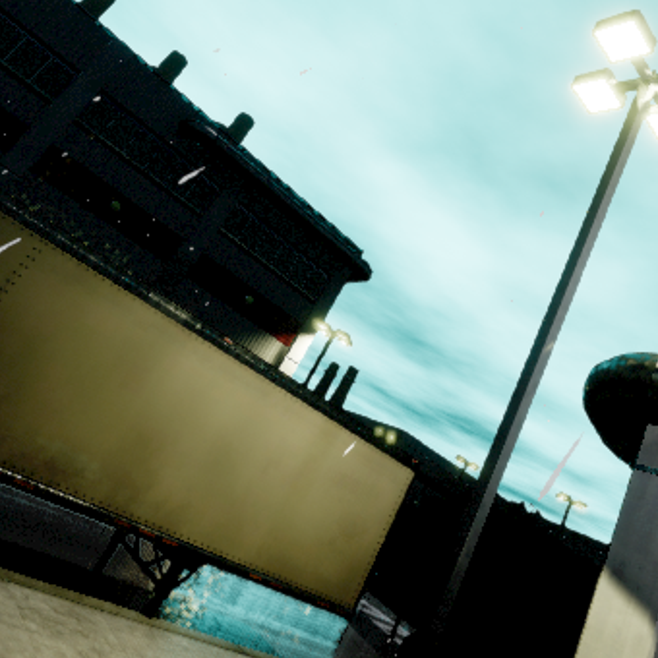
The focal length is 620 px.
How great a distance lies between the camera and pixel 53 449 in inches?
349

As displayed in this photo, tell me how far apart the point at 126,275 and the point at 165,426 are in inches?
87.4

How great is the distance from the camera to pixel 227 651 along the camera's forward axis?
1051 centimetres

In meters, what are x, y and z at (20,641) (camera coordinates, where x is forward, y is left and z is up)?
(7.42, 3.00, -3.02)

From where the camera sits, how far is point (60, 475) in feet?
29.4

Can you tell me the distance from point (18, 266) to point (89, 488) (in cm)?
306

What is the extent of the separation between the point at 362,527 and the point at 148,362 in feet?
16.4

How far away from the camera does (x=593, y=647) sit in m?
8.73

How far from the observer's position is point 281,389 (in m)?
10.5

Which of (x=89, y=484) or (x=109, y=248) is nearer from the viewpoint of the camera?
(x=89, y=484)

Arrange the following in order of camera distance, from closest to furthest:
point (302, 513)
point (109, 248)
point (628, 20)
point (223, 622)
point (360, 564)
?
point (628, 20), point (302, 513), point (360, 564), point (223, 622), point (109, 248)

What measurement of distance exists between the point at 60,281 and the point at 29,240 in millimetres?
628

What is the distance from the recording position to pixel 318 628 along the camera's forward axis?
17092 mm

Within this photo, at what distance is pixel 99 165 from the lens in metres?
28.7

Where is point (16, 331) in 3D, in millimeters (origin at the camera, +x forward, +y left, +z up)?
(8421, 3765, 75)

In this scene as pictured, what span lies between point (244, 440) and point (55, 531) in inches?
207

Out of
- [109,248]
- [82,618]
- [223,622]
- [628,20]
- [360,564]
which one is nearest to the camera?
[628,20]

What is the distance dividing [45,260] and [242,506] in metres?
4.67

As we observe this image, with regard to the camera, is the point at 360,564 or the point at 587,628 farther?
the point at 360,564

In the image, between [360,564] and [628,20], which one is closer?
[628,20]

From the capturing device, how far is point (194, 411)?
9.79 metres

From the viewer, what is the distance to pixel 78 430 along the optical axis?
8981 millimetres

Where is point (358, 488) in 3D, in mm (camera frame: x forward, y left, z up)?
(11620, -626, -2704)
